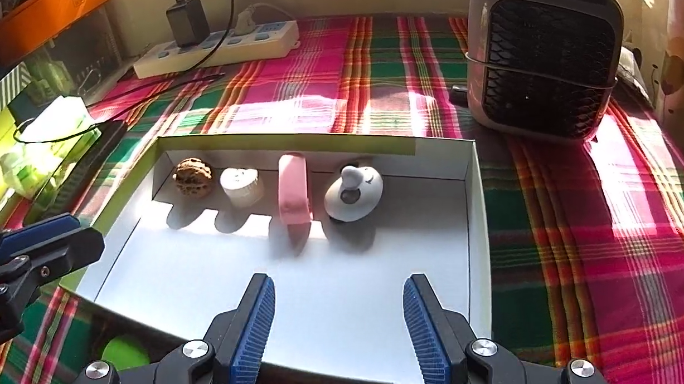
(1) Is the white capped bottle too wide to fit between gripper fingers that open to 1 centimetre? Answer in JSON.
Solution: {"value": true}
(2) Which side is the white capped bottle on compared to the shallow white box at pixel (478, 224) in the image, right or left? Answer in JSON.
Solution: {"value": "left"}
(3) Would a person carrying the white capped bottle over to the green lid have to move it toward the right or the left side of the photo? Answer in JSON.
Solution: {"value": "left"}
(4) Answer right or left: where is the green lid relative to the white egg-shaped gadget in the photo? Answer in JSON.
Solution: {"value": "left"}
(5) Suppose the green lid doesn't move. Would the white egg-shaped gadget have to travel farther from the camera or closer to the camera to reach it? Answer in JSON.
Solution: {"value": "closer"}
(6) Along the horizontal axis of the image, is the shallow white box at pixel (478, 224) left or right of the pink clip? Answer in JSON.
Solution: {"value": "right"}
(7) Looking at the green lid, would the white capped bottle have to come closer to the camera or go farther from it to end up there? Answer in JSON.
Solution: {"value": "closer"}
